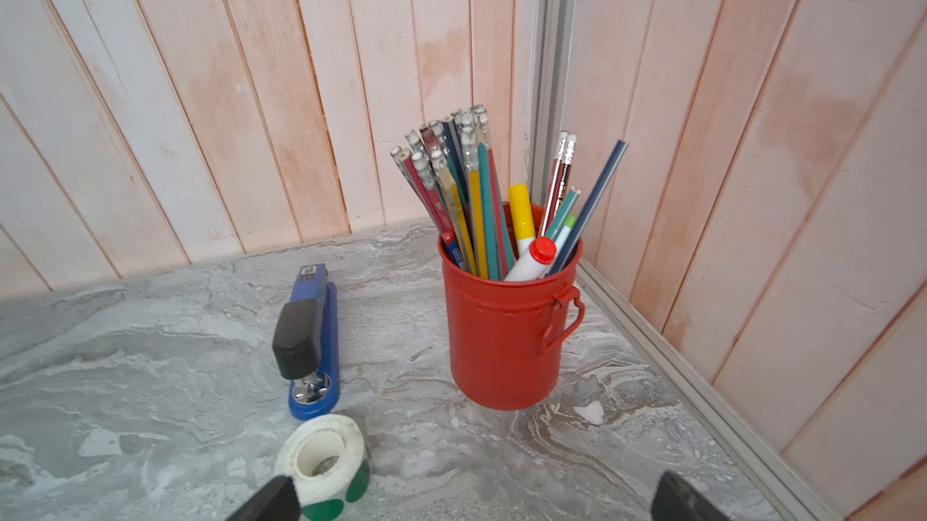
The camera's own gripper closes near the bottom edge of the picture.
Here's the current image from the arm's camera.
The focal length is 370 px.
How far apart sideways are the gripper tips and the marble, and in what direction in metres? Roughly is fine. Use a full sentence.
Relative to the jaws, the side-to-side position of the marble is 0.27 metres left.

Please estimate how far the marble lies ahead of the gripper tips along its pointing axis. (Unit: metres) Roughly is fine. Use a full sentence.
In the pointing direction, the distance still to close between the jaws and the marble is 0.14 metres.

